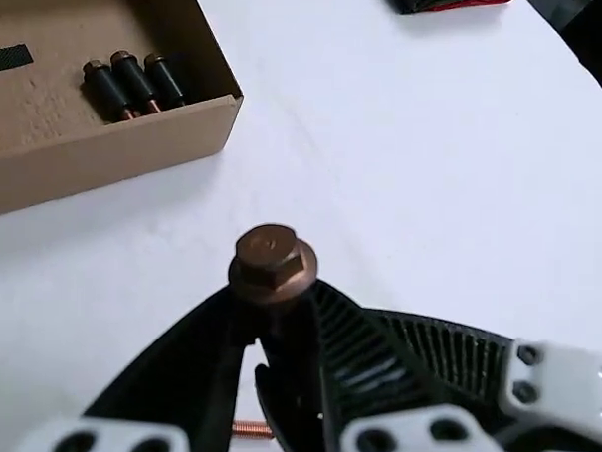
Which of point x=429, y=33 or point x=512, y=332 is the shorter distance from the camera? Point x=512, y=332.
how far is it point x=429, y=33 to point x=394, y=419 0.478 m.
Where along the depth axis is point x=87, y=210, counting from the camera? 0.302 m.
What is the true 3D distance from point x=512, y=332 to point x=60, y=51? 0.413 m.
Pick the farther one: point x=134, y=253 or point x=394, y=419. Point x=134, y=253.
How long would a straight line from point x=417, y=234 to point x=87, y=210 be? 0.249 m.
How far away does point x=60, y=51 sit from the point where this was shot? 0.342 m.
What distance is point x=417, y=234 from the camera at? 0.369 m.
